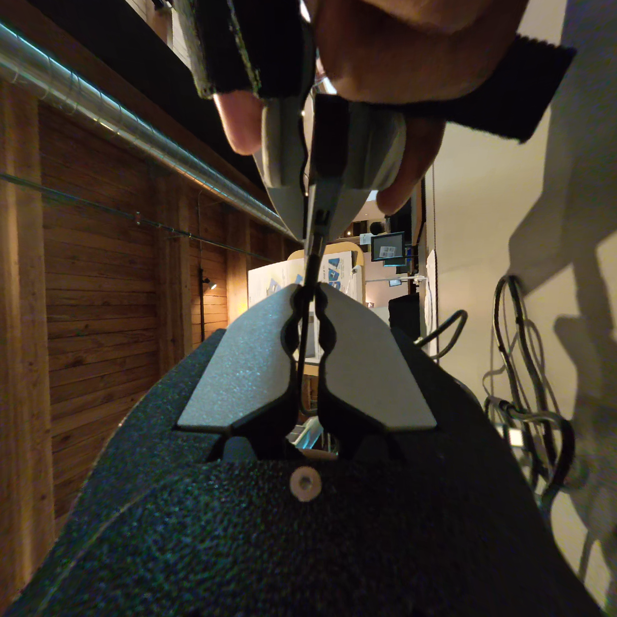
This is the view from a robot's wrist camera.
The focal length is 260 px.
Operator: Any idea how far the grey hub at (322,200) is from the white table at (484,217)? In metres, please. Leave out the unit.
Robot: 0.153
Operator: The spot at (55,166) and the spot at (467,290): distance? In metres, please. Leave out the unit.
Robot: 3.068
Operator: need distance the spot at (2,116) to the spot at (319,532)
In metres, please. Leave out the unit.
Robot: 2.735
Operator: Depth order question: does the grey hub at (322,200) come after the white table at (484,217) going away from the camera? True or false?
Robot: False
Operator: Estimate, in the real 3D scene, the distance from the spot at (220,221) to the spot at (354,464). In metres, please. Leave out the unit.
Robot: 4.377
